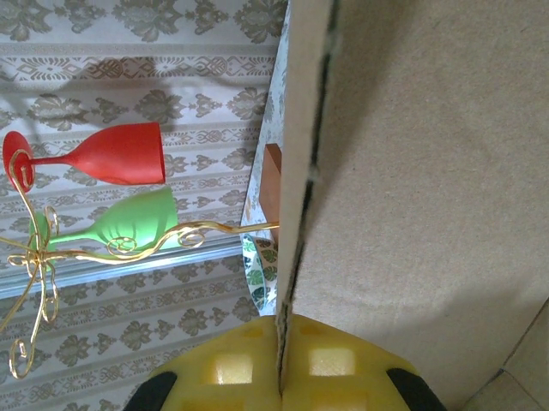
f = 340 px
> Quick one: how much further out is pixel (100, 275) than pixel (256, 141) in mm?
218 mm
> Taking depth into account, what's the distance between pixel (244, 223) and pixel (100, 275) in mm?
392 mm
> Judging from the image, how far is pixel (174, 171) from pixel (34, 198) in mm?
245 mm
